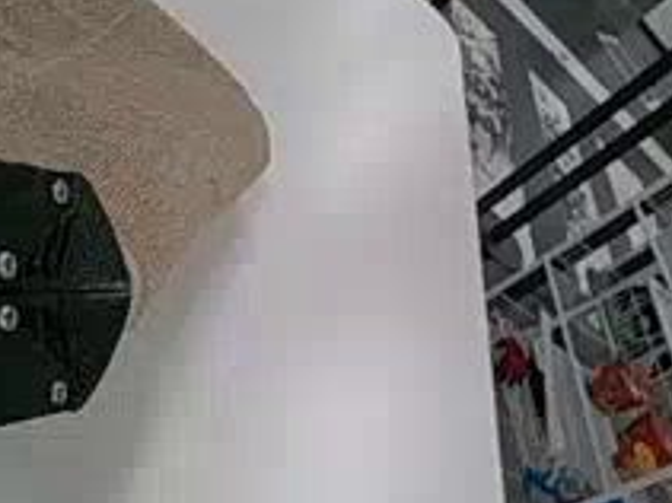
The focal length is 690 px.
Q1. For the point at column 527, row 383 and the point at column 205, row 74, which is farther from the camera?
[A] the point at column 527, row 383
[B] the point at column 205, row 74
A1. [A]

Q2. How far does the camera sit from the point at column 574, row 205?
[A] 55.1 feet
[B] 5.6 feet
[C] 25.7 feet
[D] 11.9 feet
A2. [D]

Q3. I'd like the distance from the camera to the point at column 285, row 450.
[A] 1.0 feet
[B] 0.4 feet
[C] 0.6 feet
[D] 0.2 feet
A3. [A]

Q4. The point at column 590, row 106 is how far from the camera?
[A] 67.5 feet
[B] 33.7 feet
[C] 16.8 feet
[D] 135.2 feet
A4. [C]

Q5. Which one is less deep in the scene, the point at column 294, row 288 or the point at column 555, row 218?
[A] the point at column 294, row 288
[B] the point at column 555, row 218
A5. [A]

